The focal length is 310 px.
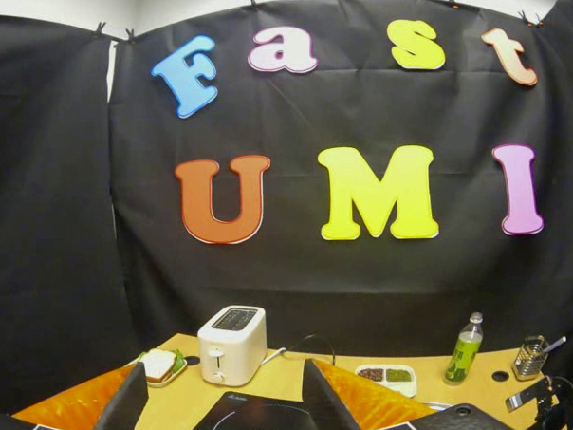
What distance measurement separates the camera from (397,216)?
0.816 m

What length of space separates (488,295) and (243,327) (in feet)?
2.393

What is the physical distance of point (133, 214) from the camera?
94.5 cm

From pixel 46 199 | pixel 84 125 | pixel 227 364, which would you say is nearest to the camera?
pixel 227 364

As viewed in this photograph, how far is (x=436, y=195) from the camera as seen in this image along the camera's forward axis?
0.793m

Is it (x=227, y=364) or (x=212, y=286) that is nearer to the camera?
(x=227, y=364)

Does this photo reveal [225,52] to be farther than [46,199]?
Yes

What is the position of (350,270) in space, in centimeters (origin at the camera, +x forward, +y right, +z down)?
(82.9, 18.3, 17.1)

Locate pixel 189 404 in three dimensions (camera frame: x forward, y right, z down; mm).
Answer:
(493, -185, 449)

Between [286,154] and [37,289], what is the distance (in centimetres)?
87.3

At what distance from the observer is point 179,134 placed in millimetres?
920

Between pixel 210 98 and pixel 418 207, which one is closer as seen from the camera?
pixel 418 207

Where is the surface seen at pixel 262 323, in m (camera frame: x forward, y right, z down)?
(0.700, -0.053, 0.300)

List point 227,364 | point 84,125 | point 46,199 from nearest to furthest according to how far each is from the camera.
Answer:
point 227,364 → point 46,199 → point 84,125

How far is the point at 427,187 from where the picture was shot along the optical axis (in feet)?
2.621

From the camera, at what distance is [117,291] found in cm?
90.1

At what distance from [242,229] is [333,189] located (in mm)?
295

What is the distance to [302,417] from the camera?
16.86 inches

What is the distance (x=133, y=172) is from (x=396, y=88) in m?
0.913

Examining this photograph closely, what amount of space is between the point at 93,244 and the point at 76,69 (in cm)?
75.2

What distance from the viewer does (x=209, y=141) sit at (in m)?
0.903

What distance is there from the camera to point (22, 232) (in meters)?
0.627

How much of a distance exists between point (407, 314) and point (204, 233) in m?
0.673
